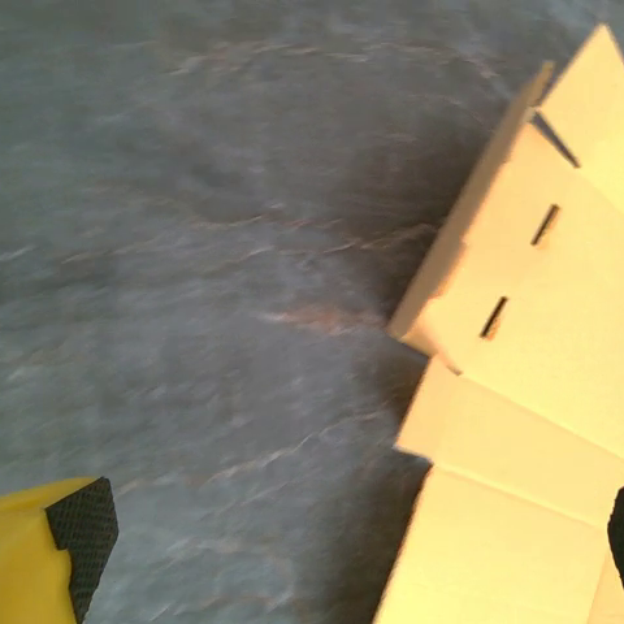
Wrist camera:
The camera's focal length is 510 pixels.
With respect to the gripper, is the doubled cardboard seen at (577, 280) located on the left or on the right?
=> right
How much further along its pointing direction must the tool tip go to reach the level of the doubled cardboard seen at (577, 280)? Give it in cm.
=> 15.1
